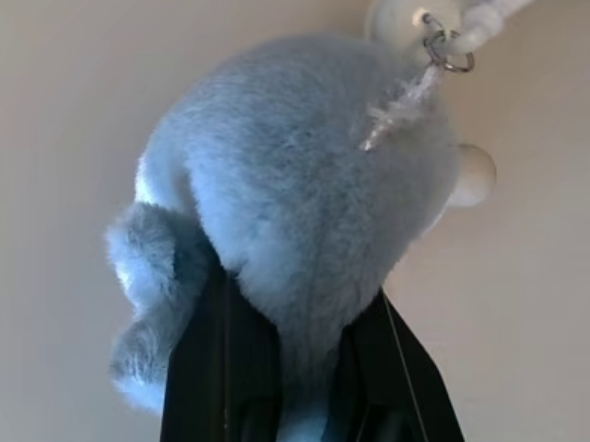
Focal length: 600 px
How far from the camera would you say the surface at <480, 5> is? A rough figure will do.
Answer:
It's 15 cm away.
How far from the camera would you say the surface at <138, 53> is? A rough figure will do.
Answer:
It's 16 cm away.
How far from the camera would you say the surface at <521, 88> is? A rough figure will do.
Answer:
It's 17 cm away.
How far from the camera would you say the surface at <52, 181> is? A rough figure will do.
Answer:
It's 16 cm away.
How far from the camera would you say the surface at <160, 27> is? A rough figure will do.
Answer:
It's 16 cm away.
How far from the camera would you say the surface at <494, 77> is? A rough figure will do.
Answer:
It's 17 cm away.
